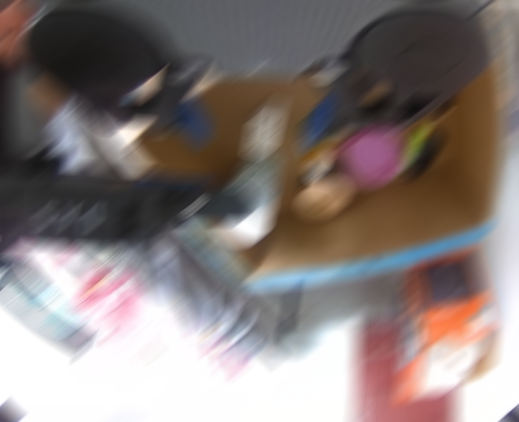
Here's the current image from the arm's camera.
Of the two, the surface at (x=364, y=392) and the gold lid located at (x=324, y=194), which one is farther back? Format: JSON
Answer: {"value": "surface at (x=364, y=392)"}
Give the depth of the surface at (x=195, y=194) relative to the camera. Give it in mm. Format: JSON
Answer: {"value_mm": 109}
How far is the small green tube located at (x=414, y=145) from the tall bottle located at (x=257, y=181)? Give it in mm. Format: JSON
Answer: {"value_mm": 185}
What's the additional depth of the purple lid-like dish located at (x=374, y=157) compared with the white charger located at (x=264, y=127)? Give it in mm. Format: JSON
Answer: {"value_mm": 37}
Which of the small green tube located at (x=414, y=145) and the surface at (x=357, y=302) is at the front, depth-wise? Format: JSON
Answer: {"value": "small green tube located at (x=414, y=145)"}
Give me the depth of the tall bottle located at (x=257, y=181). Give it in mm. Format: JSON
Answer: {"value_mm": 248}
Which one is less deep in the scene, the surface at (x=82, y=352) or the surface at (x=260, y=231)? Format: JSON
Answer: {"value": "surface at (x=260, y=231)"}
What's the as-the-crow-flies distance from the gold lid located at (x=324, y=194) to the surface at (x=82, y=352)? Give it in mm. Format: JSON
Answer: {"value_mm": 2617}
